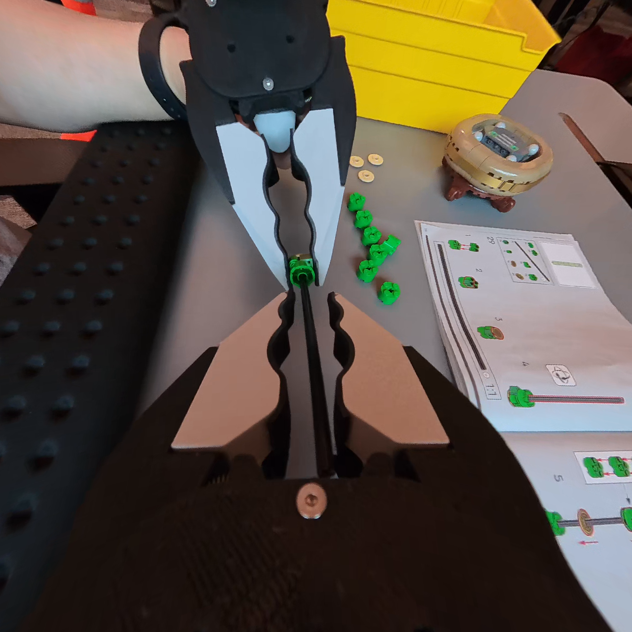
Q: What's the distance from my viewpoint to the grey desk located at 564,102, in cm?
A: 43.9 cm
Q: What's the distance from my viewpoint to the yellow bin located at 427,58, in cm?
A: 27.8 cm
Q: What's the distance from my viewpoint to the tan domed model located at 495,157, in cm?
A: 23.9 cm
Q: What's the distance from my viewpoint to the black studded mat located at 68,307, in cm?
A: 16.1 cm
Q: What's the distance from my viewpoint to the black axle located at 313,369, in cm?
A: 11.1 cm
